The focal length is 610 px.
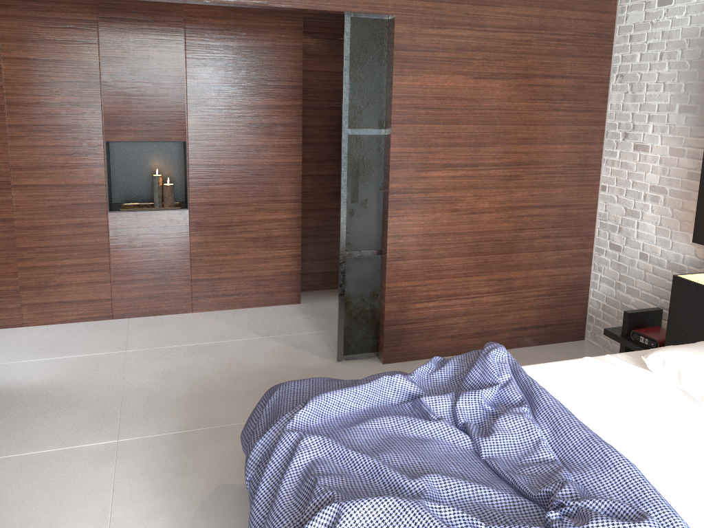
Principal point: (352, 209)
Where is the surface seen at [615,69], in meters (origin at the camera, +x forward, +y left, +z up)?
(3.89, -1.69, 0.90)

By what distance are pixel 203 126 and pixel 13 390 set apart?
6.78 ft

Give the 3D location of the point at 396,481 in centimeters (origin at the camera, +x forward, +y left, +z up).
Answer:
(172, -13, -77)

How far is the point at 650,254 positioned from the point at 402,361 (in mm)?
1645

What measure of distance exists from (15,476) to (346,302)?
1.90 metres

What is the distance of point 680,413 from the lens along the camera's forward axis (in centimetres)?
240

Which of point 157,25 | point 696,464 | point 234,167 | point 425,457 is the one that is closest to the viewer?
point 425,457

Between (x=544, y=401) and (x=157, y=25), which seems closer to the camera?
(x=544, y=401)

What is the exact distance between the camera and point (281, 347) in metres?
4.02

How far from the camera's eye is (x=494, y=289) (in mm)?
3953

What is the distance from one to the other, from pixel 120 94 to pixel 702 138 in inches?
143

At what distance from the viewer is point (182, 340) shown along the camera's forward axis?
13.4 ft

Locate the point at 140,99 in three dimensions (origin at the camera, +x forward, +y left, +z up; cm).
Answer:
(423, 147, 77)

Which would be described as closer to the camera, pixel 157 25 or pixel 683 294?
pixel 683 294

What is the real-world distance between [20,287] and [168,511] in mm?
2476

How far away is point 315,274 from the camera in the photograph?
17.0 feet

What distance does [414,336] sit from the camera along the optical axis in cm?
383

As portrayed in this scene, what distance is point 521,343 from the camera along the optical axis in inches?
161

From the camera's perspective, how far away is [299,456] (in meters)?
1.86

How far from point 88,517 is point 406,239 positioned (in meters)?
2.15

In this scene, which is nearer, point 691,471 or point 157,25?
point 691,471

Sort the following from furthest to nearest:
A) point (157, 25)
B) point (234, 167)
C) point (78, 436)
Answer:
point (234, 167) → point (157, 25) → point (78, 436)

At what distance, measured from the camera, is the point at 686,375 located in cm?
250
